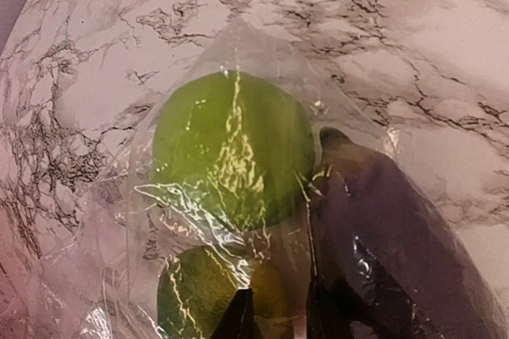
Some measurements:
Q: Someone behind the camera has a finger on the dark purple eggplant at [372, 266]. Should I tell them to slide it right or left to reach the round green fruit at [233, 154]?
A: left
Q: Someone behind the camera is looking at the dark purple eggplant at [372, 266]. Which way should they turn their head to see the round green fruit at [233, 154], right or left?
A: left
